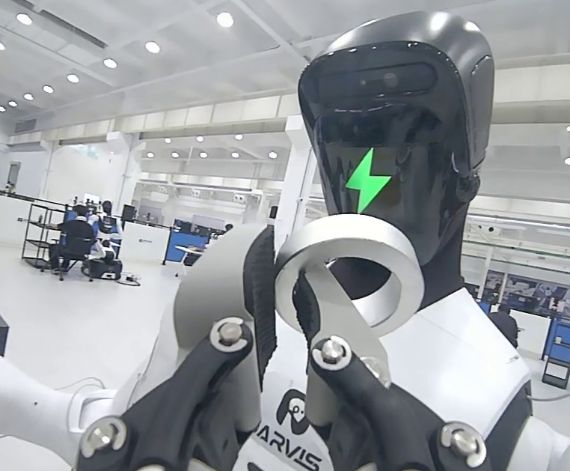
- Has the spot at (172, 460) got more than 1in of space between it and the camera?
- Yep
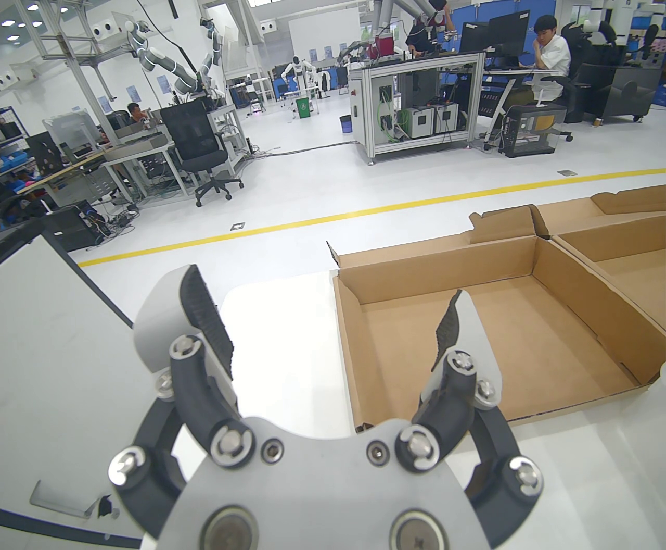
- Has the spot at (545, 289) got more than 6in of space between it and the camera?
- Yep
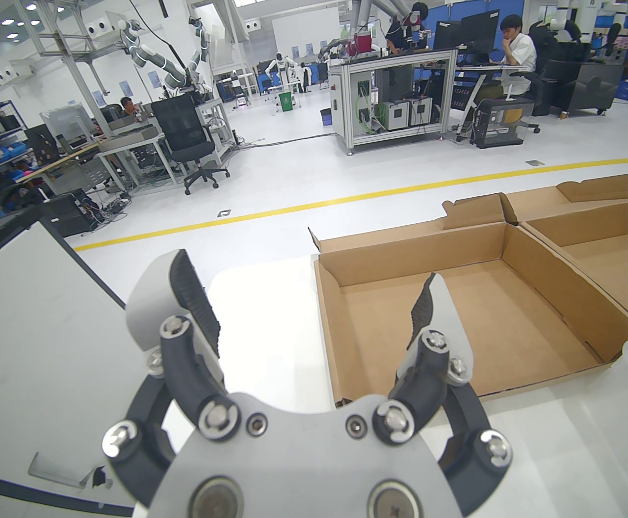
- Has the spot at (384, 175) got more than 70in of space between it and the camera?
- Yep
